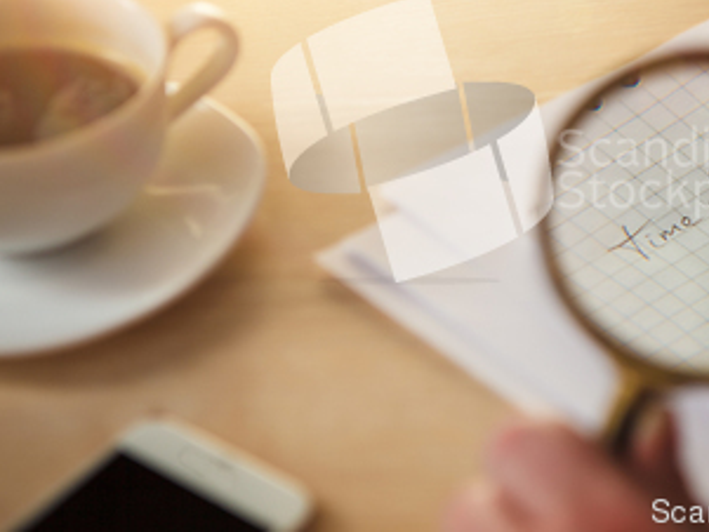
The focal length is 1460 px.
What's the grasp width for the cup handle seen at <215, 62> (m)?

0.02 meters

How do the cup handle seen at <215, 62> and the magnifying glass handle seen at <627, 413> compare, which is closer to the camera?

The magnifying glass handle

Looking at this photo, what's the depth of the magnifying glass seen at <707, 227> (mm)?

456 millimeters

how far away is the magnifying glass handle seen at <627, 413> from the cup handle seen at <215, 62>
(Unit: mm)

189 millimeters

